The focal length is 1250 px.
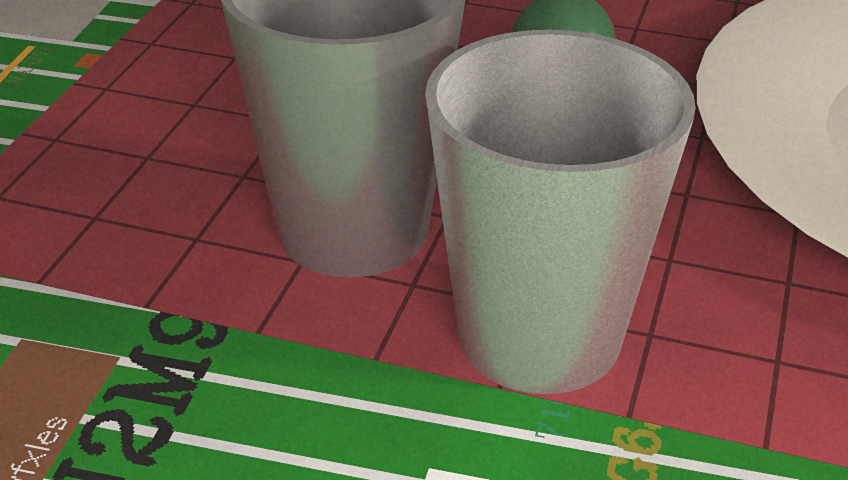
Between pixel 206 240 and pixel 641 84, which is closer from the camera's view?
pixel 641 84

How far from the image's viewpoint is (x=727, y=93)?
0.484m

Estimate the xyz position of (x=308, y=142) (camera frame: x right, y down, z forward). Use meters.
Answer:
(-0.035, -0.030, 0.380)

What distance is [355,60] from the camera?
35.7cm

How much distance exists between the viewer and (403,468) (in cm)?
35.4

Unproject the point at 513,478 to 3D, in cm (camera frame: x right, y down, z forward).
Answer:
(2.5, 6.7, 35.1)

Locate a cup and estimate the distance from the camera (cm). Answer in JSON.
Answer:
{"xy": [552, 224], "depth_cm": 32.7}

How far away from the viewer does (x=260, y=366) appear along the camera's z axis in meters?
0.386

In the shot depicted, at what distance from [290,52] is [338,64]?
14mm

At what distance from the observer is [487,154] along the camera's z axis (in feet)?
1.046

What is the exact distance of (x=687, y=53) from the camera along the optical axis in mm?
540

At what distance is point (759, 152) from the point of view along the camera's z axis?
45.4cm

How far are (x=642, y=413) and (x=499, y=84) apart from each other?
0.351ft

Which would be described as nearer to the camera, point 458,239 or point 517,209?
point 517,209

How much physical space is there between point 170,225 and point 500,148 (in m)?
0.130

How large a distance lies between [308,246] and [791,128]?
0.640 feet

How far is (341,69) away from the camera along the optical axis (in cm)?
35.9

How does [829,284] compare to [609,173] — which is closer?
[609,173]
